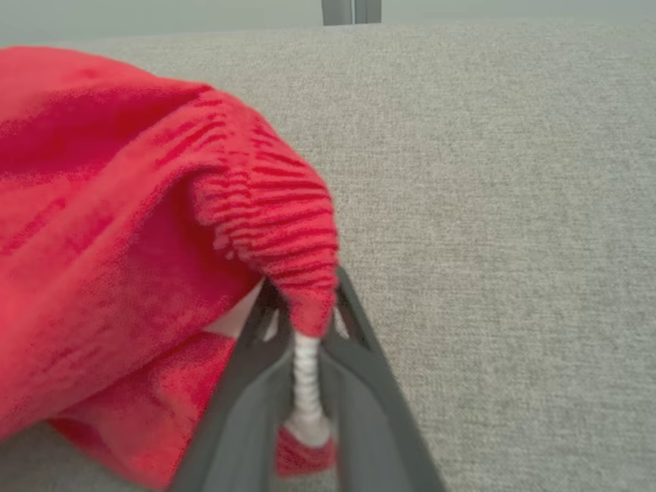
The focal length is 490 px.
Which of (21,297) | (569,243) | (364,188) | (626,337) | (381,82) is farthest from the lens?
(381,82)

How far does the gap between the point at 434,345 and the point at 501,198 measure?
0.071 meters

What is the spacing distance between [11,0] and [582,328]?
2.566 ft

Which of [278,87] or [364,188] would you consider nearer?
[364,188]

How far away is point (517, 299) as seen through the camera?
0.517 feet

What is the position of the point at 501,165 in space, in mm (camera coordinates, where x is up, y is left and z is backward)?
(32, -69, -201)

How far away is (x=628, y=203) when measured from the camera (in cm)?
18.5

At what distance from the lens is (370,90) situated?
0.821ft

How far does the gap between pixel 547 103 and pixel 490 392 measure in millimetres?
154

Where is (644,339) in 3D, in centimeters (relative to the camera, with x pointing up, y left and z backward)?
(-2.7, -9.0, -14.7)

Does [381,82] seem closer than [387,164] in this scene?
No

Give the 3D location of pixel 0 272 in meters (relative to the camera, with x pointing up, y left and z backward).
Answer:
(-0.007, 0.086, -0.123)

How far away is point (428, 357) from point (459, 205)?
0.066m

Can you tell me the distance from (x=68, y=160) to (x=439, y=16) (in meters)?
0.585

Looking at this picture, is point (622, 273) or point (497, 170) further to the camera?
point (497, 170)

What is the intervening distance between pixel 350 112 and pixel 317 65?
6.0 cm

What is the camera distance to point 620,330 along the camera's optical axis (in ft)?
0.490

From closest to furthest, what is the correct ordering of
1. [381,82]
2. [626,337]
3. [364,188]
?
[626,337]
[364,188]
[381,82]

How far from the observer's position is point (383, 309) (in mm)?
156

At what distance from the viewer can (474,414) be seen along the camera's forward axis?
13.4cm

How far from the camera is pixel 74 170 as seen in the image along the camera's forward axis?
0.425 feet

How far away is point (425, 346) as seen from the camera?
14.8 centimetres

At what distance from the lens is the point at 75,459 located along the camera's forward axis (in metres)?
0.129
